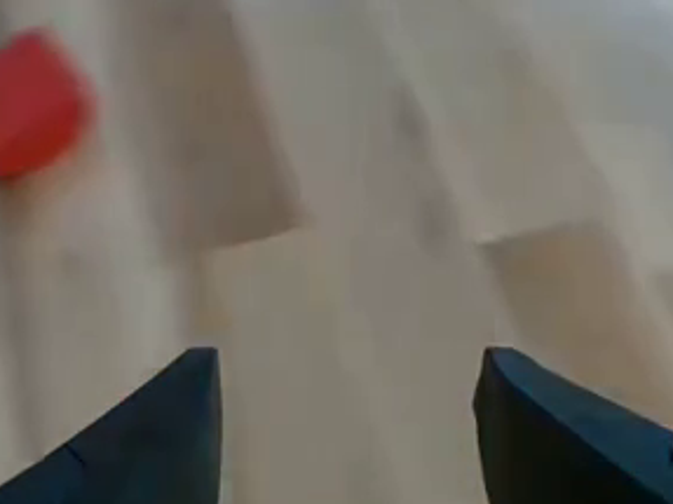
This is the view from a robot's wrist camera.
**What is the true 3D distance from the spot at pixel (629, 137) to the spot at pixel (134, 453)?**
Roughly 20.1 cm.

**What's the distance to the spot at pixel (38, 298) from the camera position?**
About 20.2 cm.

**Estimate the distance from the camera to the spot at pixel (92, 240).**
The spot at pixel (92, 240) sits about 21.0 cm away.

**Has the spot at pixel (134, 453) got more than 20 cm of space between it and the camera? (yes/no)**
no

